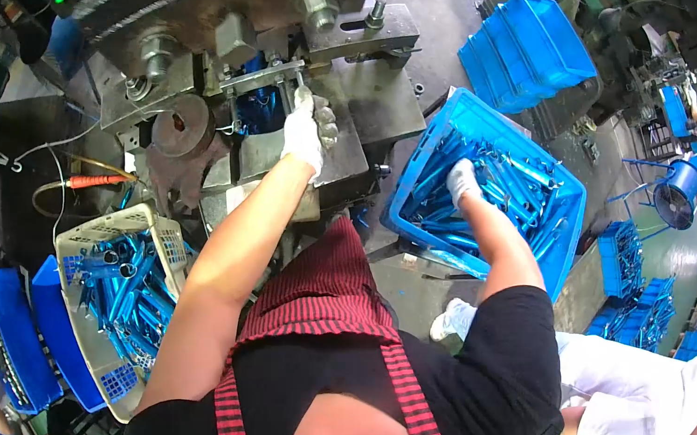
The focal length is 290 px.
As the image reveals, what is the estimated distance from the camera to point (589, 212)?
1.611 meters

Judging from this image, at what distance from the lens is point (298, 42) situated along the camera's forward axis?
42.0 cm

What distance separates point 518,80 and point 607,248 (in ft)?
4.057

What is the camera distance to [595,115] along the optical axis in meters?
1.508

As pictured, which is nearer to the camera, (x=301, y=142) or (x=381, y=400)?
(x=381, y=400)

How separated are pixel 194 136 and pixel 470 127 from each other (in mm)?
625

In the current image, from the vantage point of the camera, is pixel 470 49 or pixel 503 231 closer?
pixel 503 231

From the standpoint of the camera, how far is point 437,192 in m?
0.676

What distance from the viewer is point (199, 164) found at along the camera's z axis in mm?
390

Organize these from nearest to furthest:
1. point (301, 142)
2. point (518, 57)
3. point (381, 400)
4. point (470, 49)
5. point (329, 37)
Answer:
point (381, 400) < point (301, 142) < point (329, 37) < point (518, 57) < point (470, 49)

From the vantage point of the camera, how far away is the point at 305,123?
1.202 ft

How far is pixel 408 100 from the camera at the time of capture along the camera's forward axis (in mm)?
542

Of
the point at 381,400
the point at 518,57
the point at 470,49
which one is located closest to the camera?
the point at 381,400

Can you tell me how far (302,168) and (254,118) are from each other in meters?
0.997

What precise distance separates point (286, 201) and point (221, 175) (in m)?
0.174

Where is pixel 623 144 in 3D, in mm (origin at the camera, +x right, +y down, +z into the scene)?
(2549, -646, 1641)

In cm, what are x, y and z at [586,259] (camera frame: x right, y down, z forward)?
(147.9, 28.5, 131.5)

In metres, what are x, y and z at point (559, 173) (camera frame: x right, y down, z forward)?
(0.556, -0.112, 0.596)

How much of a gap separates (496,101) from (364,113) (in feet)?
3.774

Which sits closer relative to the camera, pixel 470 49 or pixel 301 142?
pixel 301 142

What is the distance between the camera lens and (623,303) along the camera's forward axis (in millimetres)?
1188

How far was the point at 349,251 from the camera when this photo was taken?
73.4 cm

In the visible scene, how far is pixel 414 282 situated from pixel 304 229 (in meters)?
0.563
